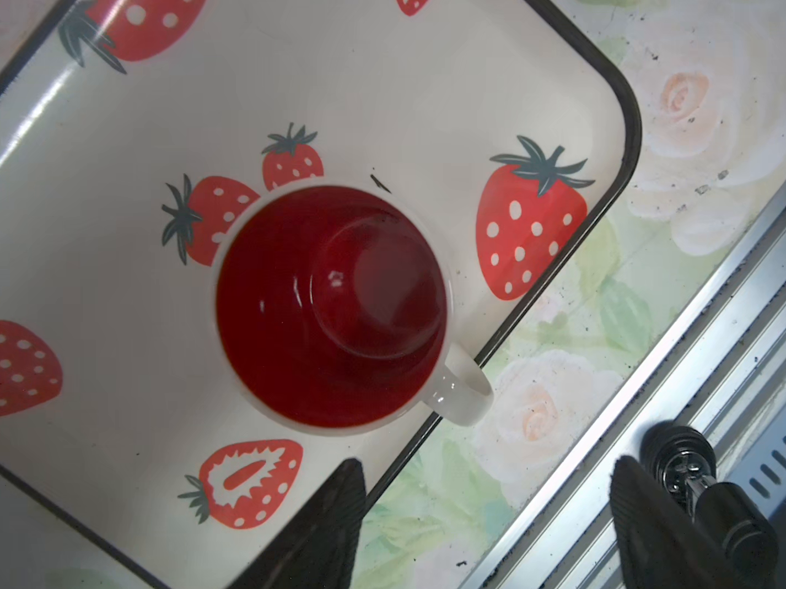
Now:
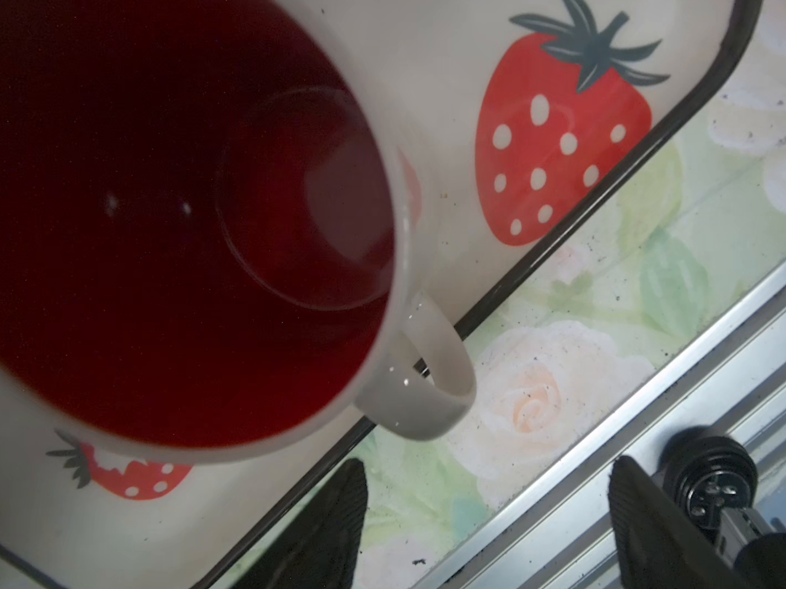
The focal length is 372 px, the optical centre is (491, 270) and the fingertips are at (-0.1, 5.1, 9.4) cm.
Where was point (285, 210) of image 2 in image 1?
[355, 294]
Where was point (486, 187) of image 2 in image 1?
[486, 263]
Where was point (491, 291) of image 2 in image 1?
[496, 332]
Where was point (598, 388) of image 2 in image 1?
[583, 399]
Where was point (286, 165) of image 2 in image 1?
[355, 265]
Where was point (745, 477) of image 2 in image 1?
[704, 455]
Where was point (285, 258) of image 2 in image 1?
[355, 327]
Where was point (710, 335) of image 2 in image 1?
[659, 348]
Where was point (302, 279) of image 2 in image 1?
[368, 340]
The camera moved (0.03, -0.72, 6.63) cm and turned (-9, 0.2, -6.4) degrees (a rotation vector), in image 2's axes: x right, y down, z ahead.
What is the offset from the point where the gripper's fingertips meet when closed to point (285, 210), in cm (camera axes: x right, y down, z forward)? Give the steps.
Same point in image 1: (355, 294)
Lens distortion: small
Without the rotation = (355, 294) rotated by (9, -0.2, 6.4) degrees = (354, 220)
Shift in x = 354 - 285 = 69 px
Pixels from centre = 354 - 491 = -137 px
Depth = (focal length × move right - pixels from centre × move ahead) / shift = (372 × 0.03 - (-137) × 6.63) / 69 = (11.16 - (-908.31)) / 69 = 919.47 / 69 = 13.3 cm
Right of the camera = (x - centre x) × depth / focal length = (285 - 491) × 13.3 / 372 = -7.4 cm
Down from the camera = (y - centre y) × depth / focal length = (210 - 270) × 13.3 / 372 = -2.1 cm
Offset = (right, down, depth) - fingertips = (-7.4, -2.1, 13.3) - (-0.1, 5.1, 9.4) = (-7.3, -7.2, 3.9) cm
Would closing now pinch that exact spot? no
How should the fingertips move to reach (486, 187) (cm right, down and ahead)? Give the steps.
Same point in image 1: (486, 263)
Lens distortion: small, but non-square pixels can throw off triangulation
Estimated depth ≈ 14.3 cm
Right of the camera ≈ -0.2 cm
Down from the camera ≈ -3.0 cm
Offset = (right, down, depth) - fingertips = (-0.2, -3.0, 14.3) - (-0.1, 5.1, 9.4) = (-0.1, -8.1, 4.9) cm
Would closing now pinch that exact spot? no
